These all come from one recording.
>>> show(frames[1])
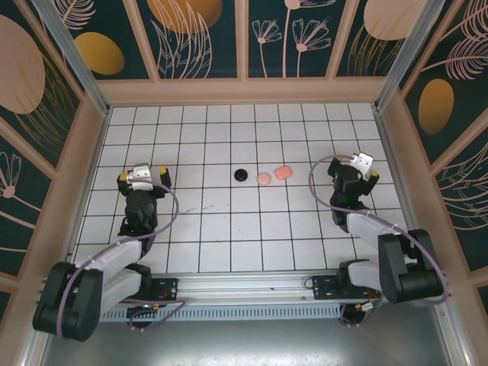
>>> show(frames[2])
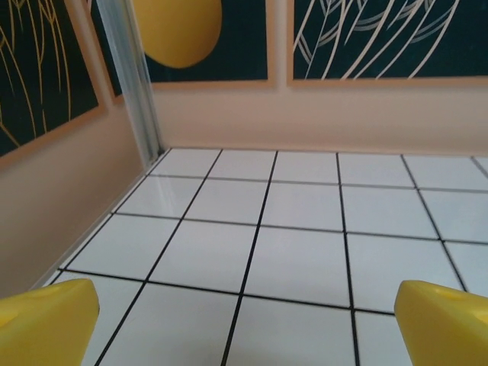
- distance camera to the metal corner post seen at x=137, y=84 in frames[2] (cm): 53.6
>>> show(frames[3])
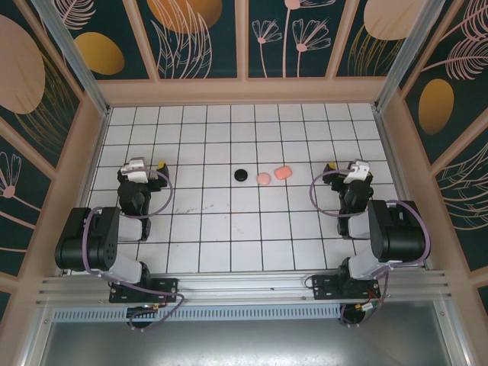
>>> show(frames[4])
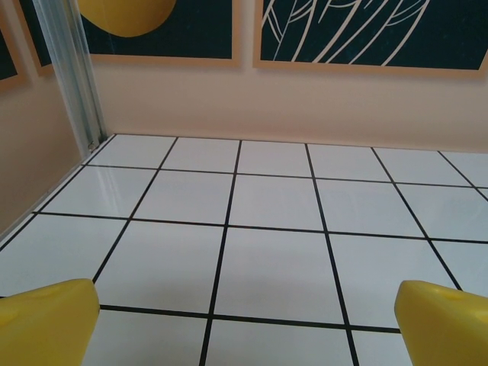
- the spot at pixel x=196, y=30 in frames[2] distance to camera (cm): 48.7
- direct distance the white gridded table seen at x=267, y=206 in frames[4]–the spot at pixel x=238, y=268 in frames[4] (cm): 9.4
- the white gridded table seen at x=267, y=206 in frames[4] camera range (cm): 33.2
